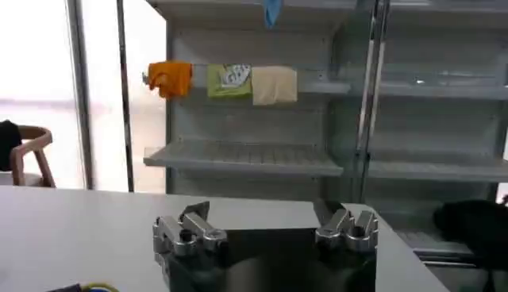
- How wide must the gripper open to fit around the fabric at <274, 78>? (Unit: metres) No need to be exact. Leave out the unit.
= 0.19
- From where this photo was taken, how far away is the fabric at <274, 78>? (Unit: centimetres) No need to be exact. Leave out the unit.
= 110
